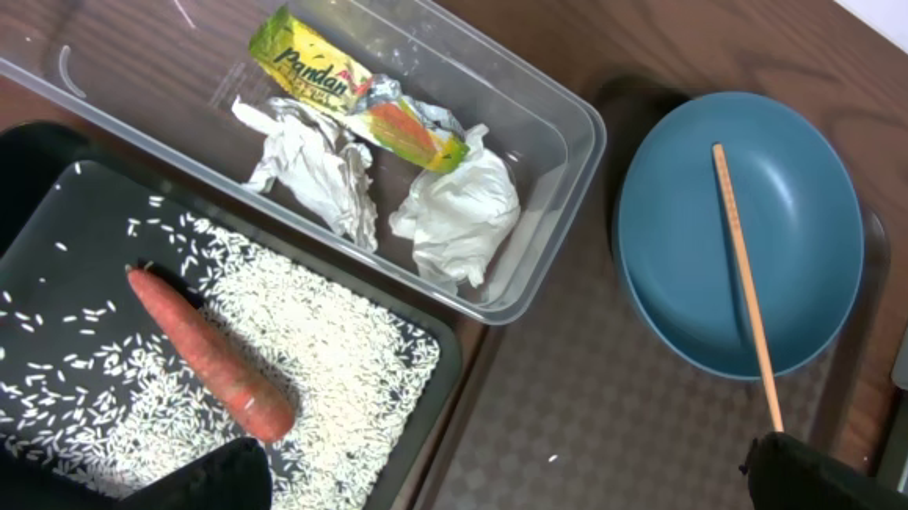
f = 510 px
Sideways move to line up with the black tray near (65,220), please. Use millimeters.
=> Left: 256 mm
What's the approach-axis offset to the black tray near (65,220) from the fingertips (millimeters)?
=> 207 mm
